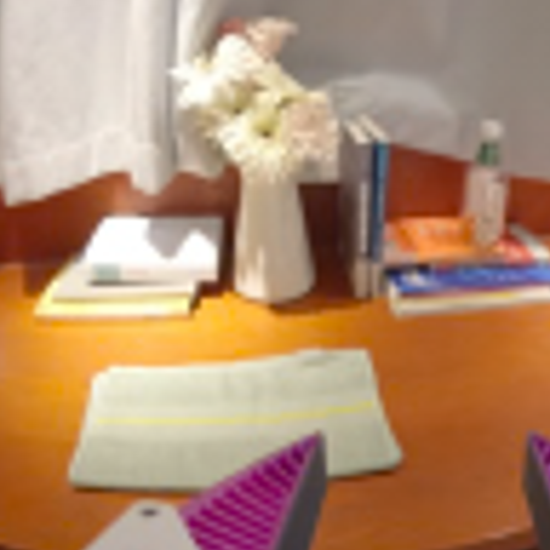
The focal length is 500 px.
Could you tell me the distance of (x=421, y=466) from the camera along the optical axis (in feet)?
1.529

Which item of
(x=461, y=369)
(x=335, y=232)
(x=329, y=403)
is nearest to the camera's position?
(x=329, y=403)

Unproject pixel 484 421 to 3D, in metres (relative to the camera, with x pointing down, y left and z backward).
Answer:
(0.167, -0.223, -0.507)

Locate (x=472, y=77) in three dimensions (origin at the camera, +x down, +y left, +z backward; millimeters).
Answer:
(-333, -316, -744)

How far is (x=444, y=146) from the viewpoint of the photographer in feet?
2.633

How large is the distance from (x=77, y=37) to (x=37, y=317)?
0.439 m

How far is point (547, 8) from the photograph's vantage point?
0.604 meters

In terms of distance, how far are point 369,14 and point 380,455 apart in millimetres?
649

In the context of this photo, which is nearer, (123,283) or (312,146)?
(312,146)

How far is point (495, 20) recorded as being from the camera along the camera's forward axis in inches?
26.59

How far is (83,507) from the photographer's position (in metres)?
0.448

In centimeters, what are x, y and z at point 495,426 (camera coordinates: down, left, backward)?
(17.2, -23.3, -49.7)

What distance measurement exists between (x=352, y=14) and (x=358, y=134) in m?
0.220

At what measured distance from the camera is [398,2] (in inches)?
27.81

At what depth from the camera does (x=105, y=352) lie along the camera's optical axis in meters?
0.677

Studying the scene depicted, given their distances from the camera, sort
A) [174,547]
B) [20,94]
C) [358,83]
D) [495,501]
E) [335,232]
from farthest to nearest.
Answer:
1. [335,232]
2. [358,83]
3. [20,94]
4. [495,501]
5. [174,547]

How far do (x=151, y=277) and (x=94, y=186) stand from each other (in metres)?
0.240

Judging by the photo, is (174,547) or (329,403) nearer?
(174,547)

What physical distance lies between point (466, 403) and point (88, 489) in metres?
0.437

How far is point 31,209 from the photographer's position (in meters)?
0.894

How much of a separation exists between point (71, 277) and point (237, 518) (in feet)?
2.566

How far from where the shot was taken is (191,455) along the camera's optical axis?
503 millimetres
